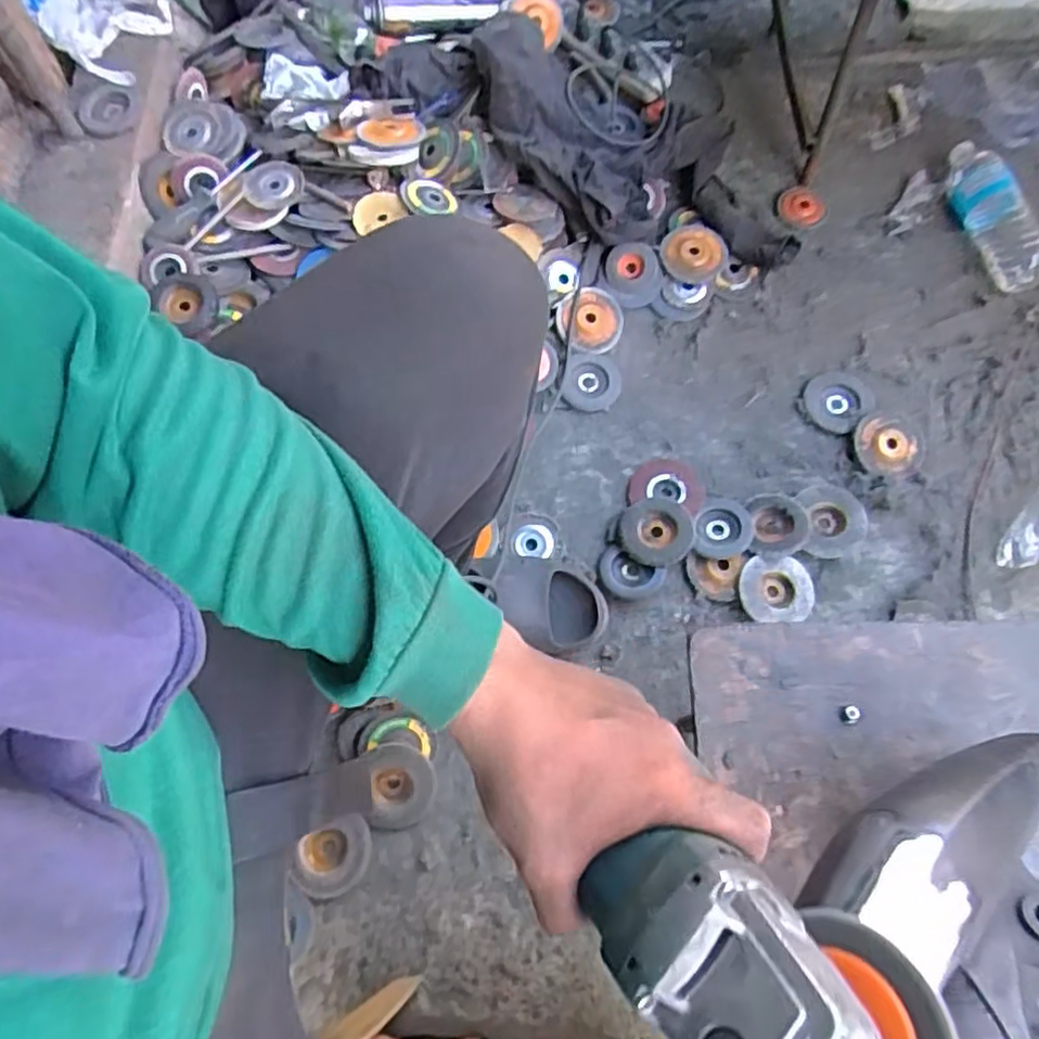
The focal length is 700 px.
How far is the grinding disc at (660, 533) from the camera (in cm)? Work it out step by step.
Endpoints: (616, 533), (694, 533)
True size ≈ 10.0 cm
Size in pixels = 694 − 616 = 78 px
Distance from the camera = focal length × true size ÷ size in pixels = 700 × 10.0 ÷ 78 = 89.7 cm
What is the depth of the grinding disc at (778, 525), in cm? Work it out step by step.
Endpoints: (753, 525), (809, 525)
True size ≈ 7.2 cm
Size in pixels = 809 − 753 = 56 px
Distance from the camera = focal length × true size ÷ size in pixels = 700 × 7.2 ÷ 56 = 90.0 cm
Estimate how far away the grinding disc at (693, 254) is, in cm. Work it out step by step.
Endpoints: (659, 253), (727, 253)
True size ≈ 10.0 cm
Size in pixels = 727 − 659 = 68 px
Distance from the camera = focal length × true size ÷ size in pixels = 700 × 10.0 ÷ 68 = 102.9 cm
